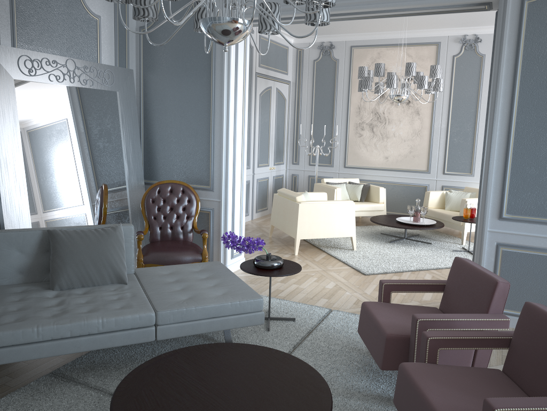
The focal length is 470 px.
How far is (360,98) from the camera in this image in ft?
23.6

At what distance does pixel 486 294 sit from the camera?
7.48 feet

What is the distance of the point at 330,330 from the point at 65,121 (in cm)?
250

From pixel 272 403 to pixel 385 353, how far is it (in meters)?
0.66

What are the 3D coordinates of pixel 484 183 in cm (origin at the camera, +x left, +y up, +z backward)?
(-145, 9, -325)

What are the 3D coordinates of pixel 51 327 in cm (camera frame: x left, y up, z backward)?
(103, -60, -219)

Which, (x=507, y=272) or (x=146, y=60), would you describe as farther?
(x=146, y=60)

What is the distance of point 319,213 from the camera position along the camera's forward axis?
16.5 ft

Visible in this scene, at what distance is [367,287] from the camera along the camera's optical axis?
159 inches

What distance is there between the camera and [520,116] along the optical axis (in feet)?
10.2

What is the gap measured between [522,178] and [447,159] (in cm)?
373

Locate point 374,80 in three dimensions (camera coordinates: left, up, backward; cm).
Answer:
(-150, 174, -707)

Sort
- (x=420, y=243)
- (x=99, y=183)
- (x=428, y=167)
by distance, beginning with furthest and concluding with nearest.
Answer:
1. (x=428, y=167)
2. (x=420, y=243)
3. (x=99, y=183)

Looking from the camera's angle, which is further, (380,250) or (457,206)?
(457,206)

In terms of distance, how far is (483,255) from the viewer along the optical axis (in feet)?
10.8

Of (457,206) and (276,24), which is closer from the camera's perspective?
(276,24)

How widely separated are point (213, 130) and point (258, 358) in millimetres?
2355

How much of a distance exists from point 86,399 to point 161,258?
1.52m

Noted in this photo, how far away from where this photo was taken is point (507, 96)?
3120 mm

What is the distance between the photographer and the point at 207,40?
404 centimetres

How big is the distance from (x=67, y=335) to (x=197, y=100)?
2.45 metres

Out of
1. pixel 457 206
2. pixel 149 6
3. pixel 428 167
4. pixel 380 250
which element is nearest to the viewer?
pixel 149 6

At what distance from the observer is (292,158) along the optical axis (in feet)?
25.5
